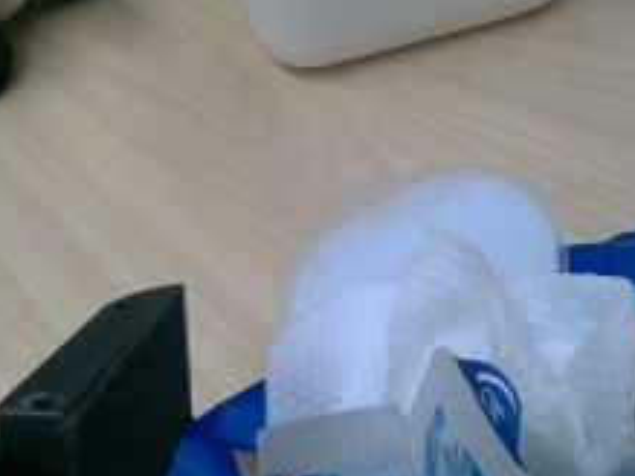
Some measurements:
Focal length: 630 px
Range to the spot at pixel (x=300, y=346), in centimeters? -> 16.8
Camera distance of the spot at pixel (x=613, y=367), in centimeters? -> 12.9
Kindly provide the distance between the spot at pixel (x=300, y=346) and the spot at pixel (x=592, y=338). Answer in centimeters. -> 7.4
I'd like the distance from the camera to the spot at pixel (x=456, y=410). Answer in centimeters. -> 10.4
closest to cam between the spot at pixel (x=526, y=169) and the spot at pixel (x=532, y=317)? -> spot at pixel (x=532, y=317)
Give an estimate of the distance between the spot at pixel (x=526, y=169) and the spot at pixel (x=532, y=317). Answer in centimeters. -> 12.6
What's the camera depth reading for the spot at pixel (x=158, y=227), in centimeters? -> 28.4
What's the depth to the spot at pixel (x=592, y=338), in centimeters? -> 13.4
